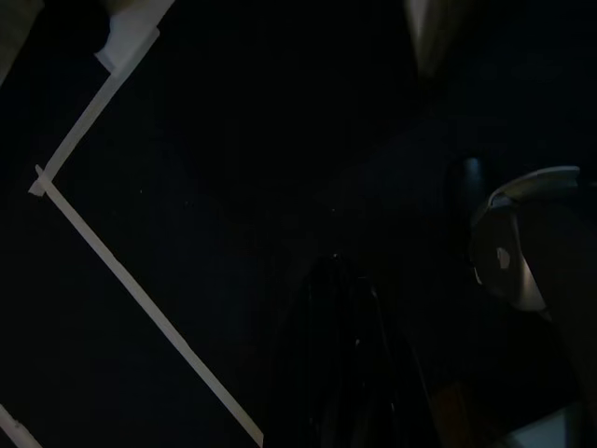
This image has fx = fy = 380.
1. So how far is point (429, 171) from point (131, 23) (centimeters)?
54.2
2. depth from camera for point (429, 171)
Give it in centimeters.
57.5
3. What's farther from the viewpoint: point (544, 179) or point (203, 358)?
point (203, 358)
